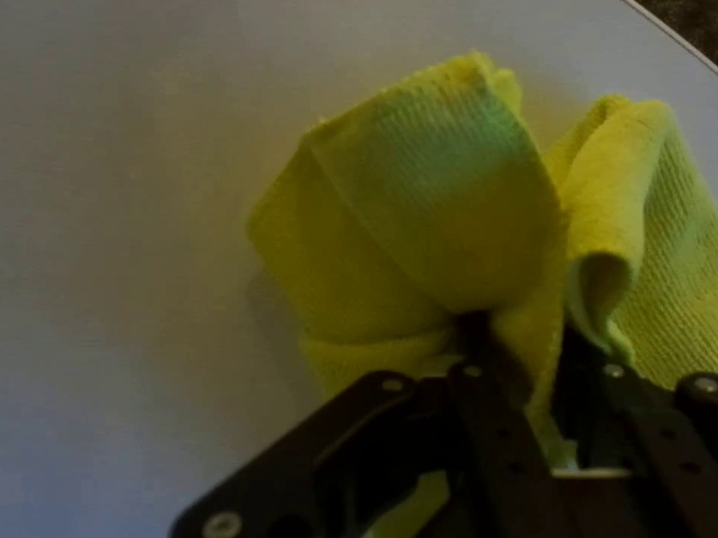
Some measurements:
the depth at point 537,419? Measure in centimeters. The depth is 13 cm.
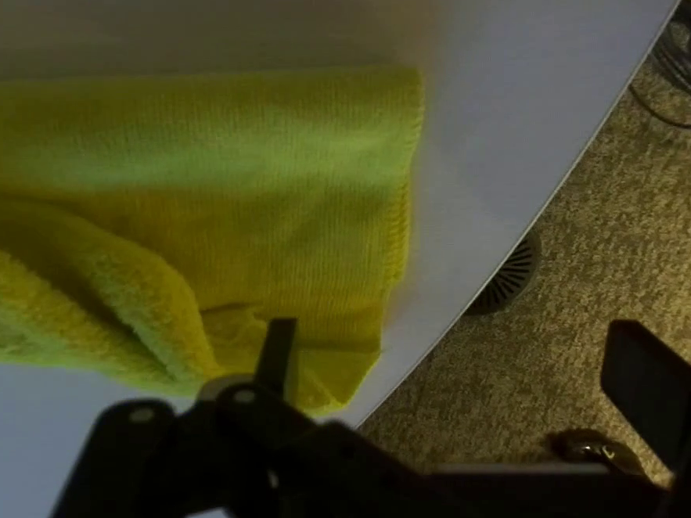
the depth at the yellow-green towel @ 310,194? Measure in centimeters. The depth is 20 cm.
